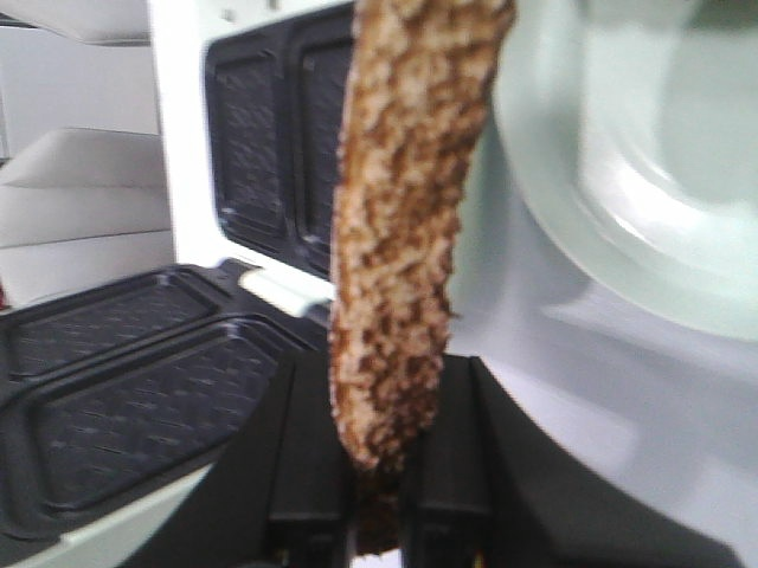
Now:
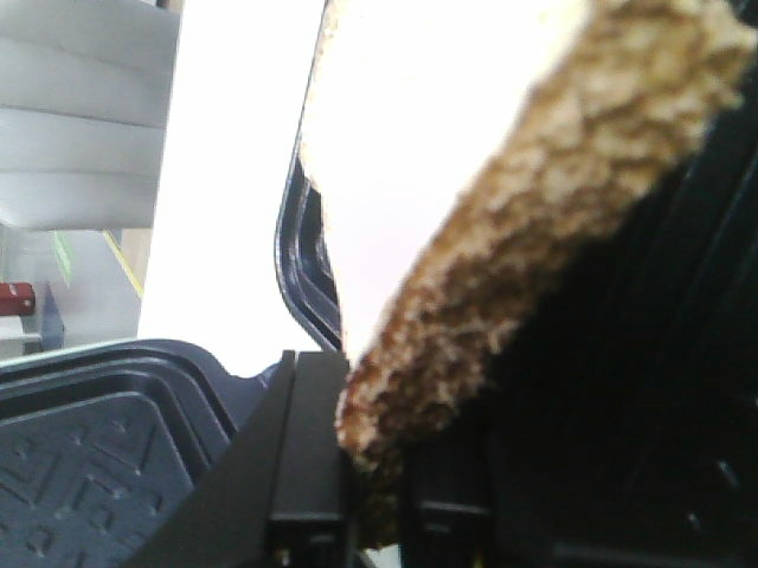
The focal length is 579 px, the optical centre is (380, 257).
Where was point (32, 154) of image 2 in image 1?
[87, 274]
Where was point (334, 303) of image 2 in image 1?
[242, 223]
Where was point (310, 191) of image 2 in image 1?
[225, 182]
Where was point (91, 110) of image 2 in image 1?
[126, 229]
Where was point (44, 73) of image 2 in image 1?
[84, 210]
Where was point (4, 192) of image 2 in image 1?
hidden
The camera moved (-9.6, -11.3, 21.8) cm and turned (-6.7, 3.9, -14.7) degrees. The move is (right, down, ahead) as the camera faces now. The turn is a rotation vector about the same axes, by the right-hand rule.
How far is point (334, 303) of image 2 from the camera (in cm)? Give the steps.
Match in image 1: (242, 223)
Lens distortion: small
Corrected for the turn = (242, 223) rotated by (6.7, -3.9, 14.7) degrees = (220, 113)
Disparity in y = 113 - 303 = -190 px
Pixels from centre = 113 - 257 = -144 px
Depth = (focal length · move down - pixels from centre · move ahead) / disparity = (579 · (-11.3) - (-144) · 21.8) / (-190) = (-6542.7 - (-3139.2)) / (-190) = -3403.5 / (-190) = 17.9 cm
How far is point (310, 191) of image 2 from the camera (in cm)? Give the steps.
Match in image 1: (225, 182)
Lens distortion: small
Corrected for the turn = (225, 182) rotated by (6.7, -3.9, 14.7) degrees = (212, 66)
Disparity in y = 66 - 191 = -125 px
Pixels from centre = 66 - 257 = -191 px
Depth = (focal length · move down - pixels from centre · move ahead) / disparity = (579 · (-11.3) - (-191) · 21.8) / (-125) = (-6542.7 - (-4163.8)) / (-125) = -2378.9 / (-125) = 19.0 cm
